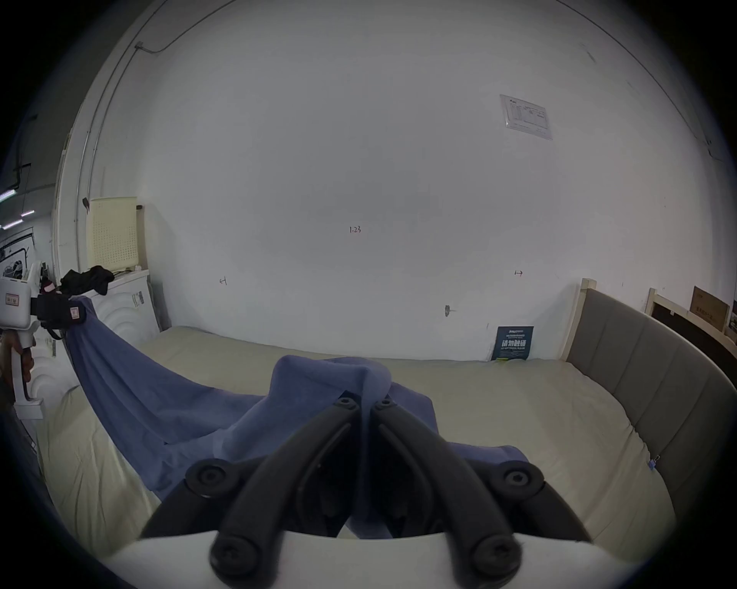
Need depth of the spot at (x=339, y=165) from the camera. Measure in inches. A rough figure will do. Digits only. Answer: 27
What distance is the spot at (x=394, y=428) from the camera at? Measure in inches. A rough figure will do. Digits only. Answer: 3
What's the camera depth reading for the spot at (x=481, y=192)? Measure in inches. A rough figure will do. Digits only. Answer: 25
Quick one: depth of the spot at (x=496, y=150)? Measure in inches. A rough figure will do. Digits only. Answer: 23
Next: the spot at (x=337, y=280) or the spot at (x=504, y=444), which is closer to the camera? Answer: spot at (x=504, y=444)
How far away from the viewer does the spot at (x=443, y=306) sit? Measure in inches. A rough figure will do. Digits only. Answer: 30
